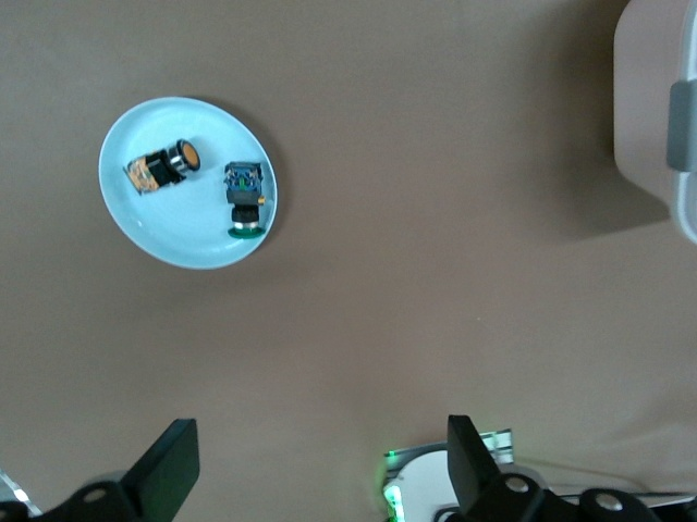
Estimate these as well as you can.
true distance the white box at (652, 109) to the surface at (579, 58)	11.2 cm.
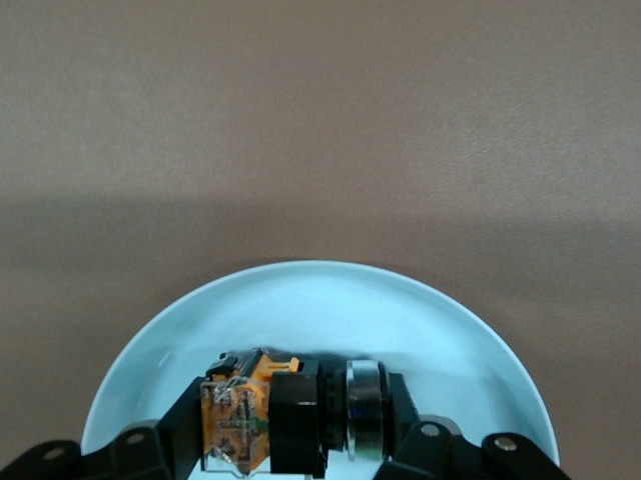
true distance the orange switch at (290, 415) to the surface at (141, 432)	4.6 cm.
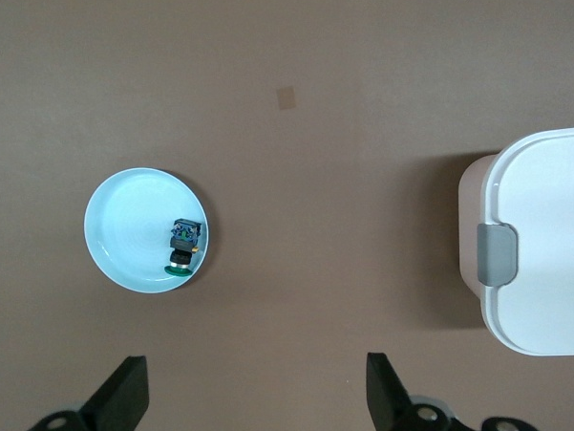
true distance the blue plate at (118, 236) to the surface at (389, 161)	41.0 cm.
